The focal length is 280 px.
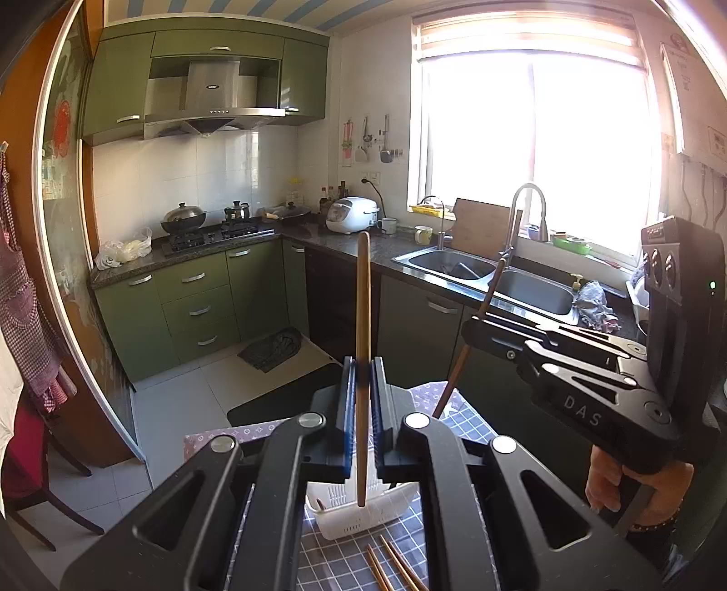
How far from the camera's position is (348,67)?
5.163 feet

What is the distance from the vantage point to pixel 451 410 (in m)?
0.551

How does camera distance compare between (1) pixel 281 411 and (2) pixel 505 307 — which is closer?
(2) pixel 505 307

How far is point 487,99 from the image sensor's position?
3.734 ft

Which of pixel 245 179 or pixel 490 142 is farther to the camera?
pixel 245 179

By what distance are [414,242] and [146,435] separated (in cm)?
188.6

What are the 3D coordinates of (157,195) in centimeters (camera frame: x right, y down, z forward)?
(-143.4, -72.2, 148.8)

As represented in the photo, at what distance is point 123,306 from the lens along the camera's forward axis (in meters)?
1.150

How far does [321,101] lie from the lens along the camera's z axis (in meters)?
1.727

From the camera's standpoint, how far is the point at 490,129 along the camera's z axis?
120.0cm

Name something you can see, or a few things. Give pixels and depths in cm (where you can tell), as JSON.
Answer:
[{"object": "white slotted plastic basket", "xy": [364, 518], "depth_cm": 27.6}, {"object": "grid-patterned tablecloth", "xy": [336, 564]}, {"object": "pale wooden stick", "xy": [362, 318]}]

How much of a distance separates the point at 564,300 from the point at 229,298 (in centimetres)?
182.8

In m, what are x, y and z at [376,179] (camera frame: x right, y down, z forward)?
(0.103, -0.789, 1.757)

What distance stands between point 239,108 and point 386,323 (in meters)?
1.530

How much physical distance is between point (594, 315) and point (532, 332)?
853 millimetres

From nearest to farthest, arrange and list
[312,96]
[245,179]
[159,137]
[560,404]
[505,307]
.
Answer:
1. [560,404]
2. [505,307]
3. [159,137]
4. [312,96]
5. [245,179]

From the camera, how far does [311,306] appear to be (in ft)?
5.687

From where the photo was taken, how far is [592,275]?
96.3 cm
